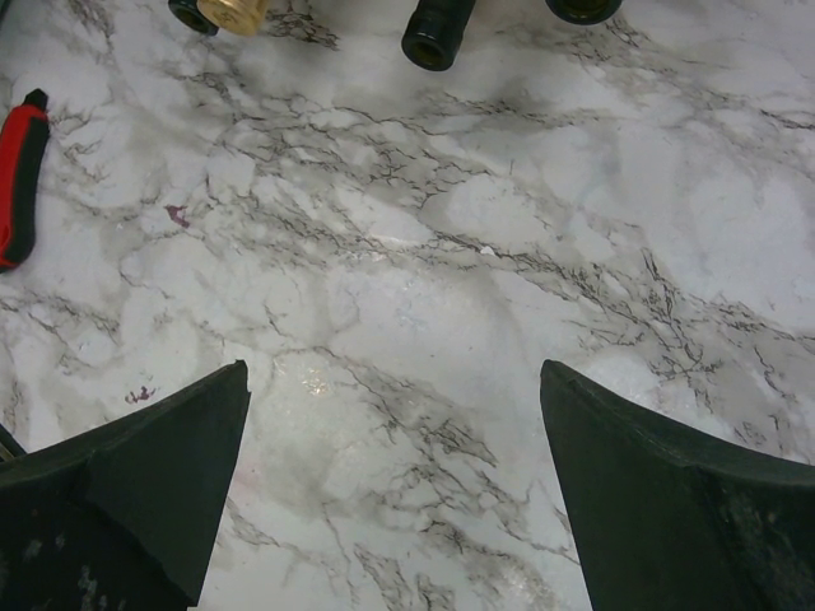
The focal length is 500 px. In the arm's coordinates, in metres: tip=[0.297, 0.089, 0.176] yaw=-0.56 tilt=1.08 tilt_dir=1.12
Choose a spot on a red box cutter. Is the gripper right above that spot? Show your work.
Red box cutter: pixel (23, 136)
Where the gripper would land: (457, 392)
Error right in the picture ≈ -0.339 m
Error up in the picture ≈ 0.207 m
Picture right, in the arm's axes = (cos(yaw), sin(yaw)) = (cos(-0.56), sin(-0.56)) = (0.847, -0.531)
Picture up, in the arm's axes = (-sin(yaw), cos(yaw)) = (0.531, 0.847)
Move = error right × picture right + error up × picture up = -0.339 × (0.847, -0.531) + 0.207 × (0.531, 0.847) = (-0.177, 0.355) m
Target = tip + move = (0.297, 0.089) + (-0.177, 0.355) = (0.120, 0.444) m
Distance to move = √((-0.177)² + 0.355²) = 0.397 m
Lined up (within 0.02 m)? 0.397 ≥ 0.02, so no
